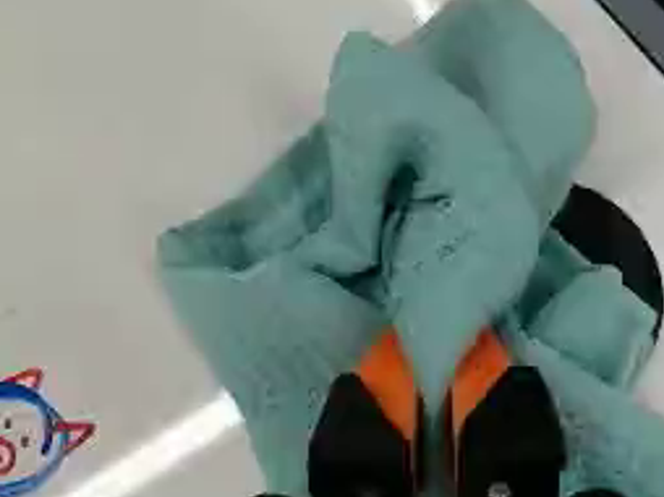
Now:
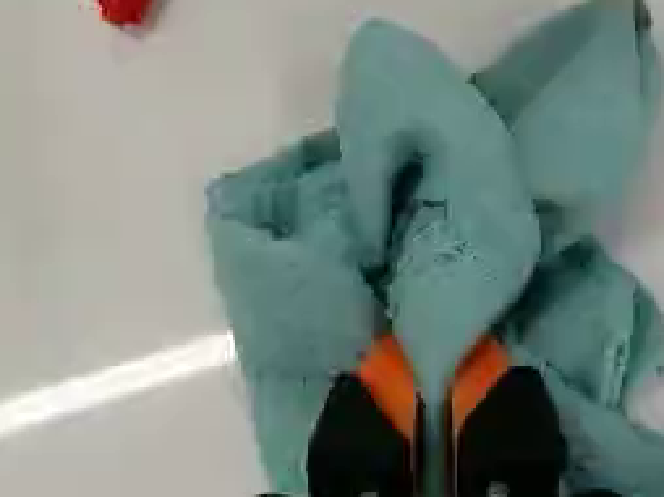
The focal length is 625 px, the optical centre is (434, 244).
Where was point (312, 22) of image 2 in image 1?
out of view
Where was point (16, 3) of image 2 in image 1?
out of view
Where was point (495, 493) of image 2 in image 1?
on the gripper
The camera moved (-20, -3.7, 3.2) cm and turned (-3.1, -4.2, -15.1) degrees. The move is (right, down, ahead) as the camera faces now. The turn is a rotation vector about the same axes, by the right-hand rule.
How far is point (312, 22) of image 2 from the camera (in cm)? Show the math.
Match in image 1: out of view, so can't triangulate
Depth ≈ 24.7 cm
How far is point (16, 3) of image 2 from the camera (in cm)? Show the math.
Match in image 1: out of view, so can't triangulate
Depth ≈ 25.3 cm
